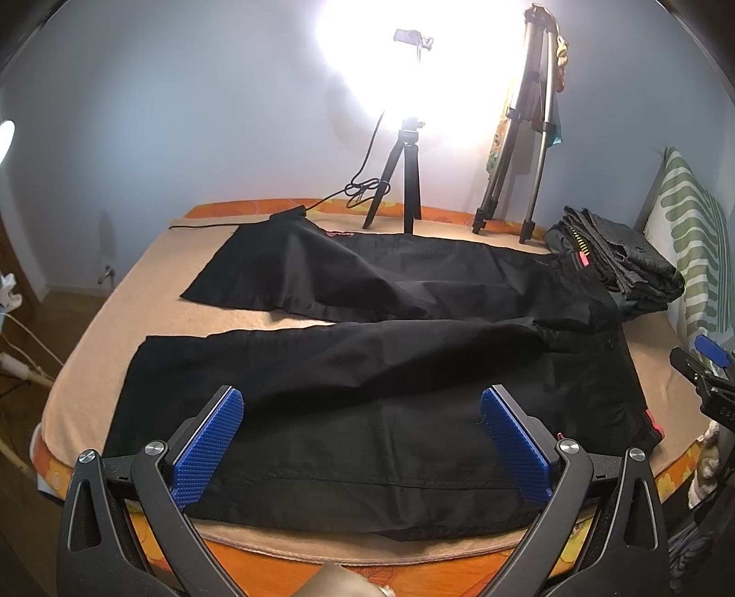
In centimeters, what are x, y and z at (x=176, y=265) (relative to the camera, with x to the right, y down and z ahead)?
(-30.1, -6.5, 37.9)

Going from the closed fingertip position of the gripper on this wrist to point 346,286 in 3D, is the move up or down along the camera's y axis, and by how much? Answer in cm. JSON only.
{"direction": "up", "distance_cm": 5.6}

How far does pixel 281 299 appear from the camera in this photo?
314 mm

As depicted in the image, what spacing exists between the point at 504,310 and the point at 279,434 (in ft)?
0.98

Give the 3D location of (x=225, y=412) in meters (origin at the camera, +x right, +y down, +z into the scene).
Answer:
(-0.053, 0.041, 0.094)

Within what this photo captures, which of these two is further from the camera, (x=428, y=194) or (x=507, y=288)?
(x=428, y=194)

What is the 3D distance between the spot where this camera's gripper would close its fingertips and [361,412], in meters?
0.12

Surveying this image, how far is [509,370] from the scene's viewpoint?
0.870 ft

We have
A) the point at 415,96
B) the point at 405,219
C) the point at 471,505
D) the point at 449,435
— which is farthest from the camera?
the point at 405,219

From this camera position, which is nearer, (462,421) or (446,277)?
(462,421)

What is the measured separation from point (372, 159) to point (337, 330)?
0.39 meters

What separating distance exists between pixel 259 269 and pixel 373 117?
0.35m

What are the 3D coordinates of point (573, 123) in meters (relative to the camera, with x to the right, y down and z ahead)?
(0.415, -0.360, 0.350)

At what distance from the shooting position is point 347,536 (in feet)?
0.51

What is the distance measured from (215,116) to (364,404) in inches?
23.22

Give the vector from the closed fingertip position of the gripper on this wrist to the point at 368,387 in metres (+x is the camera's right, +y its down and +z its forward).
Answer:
(0.004, 0.036, 0.108)

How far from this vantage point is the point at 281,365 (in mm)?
247

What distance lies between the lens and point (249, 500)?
6.49 inches

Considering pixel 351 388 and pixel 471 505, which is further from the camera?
pixel 351 388

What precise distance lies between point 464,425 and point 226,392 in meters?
0.20

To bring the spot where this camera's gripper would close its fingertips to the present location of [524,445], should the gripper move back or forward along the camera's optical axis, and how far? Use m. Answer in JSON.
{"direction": "back", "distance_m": 0.060}

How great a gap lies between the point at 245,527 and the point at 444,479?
0.526 feet

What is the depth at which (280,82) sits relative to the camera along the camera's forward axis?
1.275 feet

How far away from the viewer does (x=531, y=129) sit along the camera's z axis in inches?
16.31

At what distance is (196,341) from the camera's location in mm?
269

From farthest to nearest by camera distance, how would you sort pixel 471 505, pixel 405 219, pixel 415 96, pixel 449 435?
1. pixel 405 219
2. pixel 415 96
3. pixel 449 435
4. pixel 471 505

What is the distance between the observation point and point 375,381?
0.24 m
